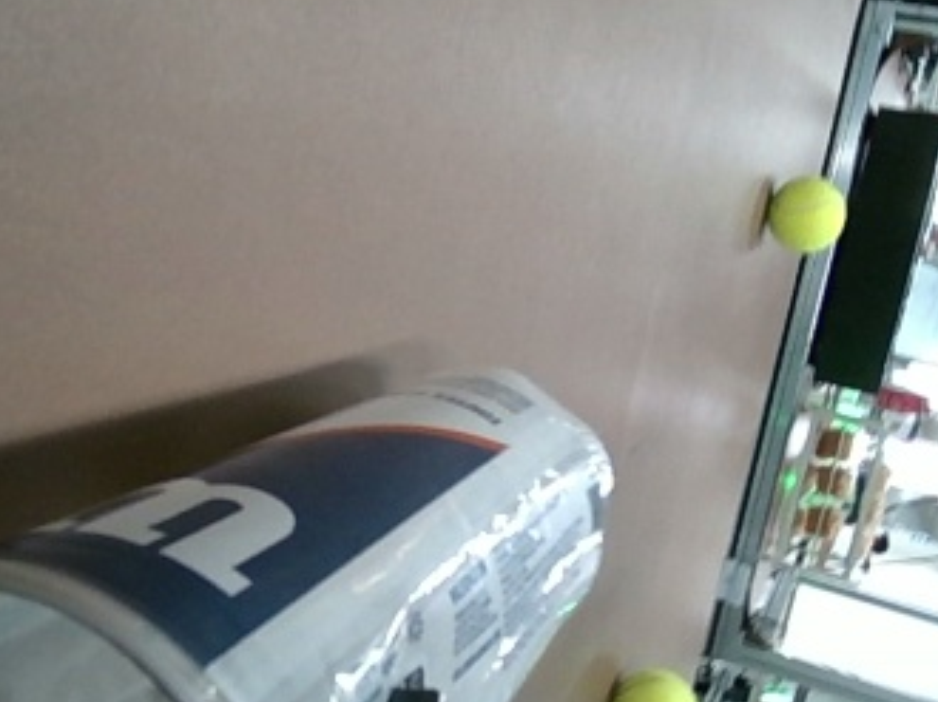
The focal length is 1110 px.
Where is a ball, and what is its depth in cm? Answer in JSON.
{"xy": [808, 208], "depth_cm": 98.8}
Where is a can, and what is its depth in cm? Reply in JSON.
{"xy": [208, 632], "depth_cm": 12.9}
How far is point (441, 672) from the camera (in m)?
0.170
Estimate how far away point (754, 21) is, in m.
0.713
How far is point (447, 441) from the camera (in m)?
0.211
